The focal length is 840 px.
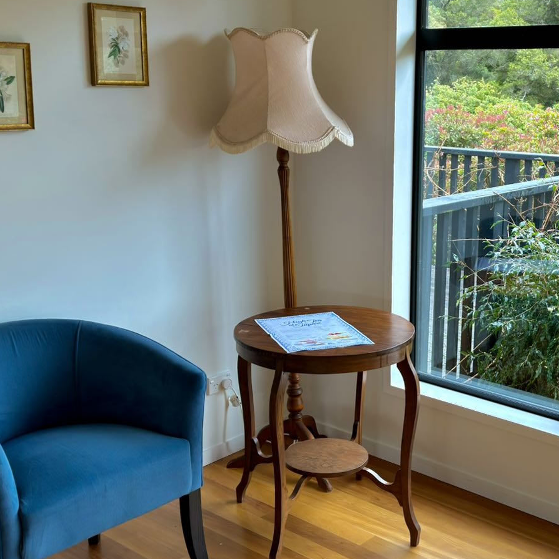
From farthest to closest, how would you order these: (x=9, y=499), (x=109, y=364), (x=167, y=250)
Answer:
1. (x=167, y=250)
2. (x=109, y=364)
3. (x=9, y=499)

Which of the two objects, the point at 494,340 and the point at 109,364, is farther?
the point at 494,340

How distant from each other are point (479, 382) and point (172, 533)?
128 centimetres

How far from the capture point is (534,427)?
9.83 ft

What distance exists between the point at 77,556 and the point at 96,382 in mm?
595

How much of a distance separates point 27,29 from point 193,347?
136 cm

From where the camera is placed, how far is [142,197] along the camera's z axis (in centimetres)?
302

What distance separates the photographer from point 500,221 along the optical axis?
10.1 ft

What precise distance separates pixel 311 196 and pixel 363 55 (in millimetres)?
629

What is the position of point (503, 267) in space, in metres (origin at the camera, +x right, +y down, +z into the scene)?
(0.82, -0.05, 3.12)

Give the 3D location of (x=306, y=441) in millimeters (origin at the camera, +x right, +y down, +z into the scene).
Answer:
(96, 594, 3109)

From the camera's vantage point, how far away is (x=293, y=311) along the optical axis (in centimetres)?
313

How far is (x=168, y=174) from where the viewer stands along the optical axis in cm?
309

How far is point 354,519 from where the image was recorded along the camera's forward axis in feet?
9.89

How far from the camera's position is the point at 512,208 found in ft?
10.00

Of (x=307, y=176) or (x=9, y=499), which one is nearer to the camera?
(x=9, y=499)

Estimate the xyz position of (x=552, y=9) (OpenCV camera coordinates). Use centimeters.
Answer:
(91, -90, 281)

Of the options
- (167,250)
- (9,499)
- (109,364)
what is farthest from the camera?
(167,250)

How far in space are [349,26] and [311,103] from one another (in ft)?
1.57

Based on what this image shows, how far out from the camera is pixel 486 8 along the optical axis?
296 centimetres

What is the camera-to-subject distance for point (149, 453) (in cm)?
241

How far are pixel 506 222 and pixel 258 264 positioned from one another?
40.2 inches
